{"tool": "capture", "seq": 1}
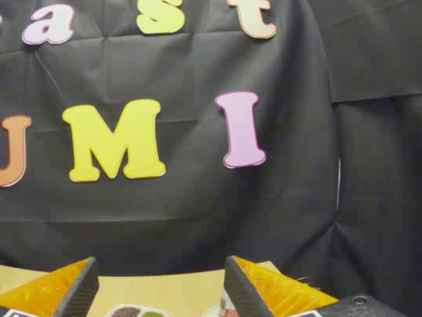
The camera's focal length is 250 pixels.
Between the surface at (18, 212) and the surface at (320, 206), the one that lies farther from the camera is the surface at (320, 206).
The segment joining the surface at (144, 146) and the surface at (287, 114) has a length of 54.5 cm.
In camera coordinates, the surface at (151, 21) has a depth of 79.4 cm.
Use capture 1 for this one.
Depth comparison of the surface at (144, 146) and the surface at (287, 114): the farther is the surface at (287, 114).
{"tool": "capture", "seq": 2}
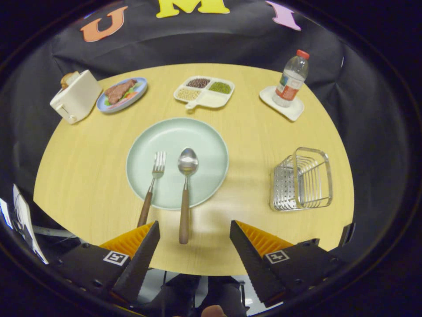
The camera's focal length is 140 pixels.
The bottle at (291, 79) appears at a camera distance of 27.0 cm.
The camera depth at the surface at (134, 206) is 24.0 cm.
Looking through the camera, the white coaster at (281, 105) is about 37.3 cm away.
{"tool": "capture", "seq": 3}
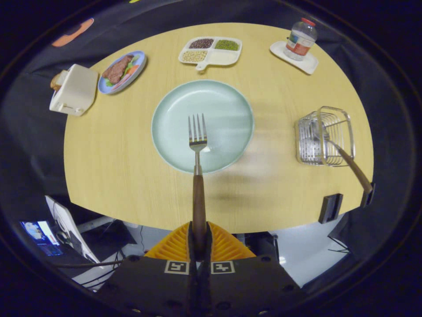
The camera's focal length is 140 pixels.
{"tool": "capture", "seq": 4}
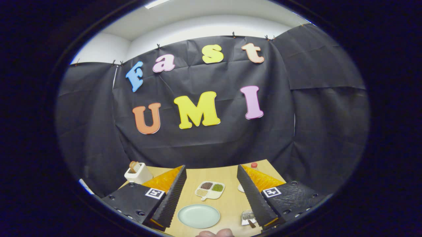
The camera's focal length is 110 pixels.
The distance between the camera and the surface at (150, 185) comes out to 7.1 cm.
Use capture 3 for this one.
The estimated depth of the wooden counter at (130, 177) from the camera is 31.8 cm.
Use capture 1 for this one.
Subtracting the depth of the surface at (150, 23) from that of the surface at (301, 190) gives 14.9 cm.
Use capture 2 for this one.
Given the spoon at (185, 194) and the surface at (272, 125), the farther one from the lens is the surface at (272, 125).
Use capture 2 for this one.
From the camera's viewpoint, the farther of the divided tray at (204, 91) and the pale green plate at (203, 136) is the divided tray.
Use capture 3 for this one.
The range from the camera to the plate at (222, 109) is 27.7 cm.
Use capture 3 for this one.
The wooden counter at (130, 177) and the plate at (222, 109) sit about 28.7 cm from each other.
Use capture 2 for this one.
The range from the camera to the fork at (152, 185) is 23.3 cm.
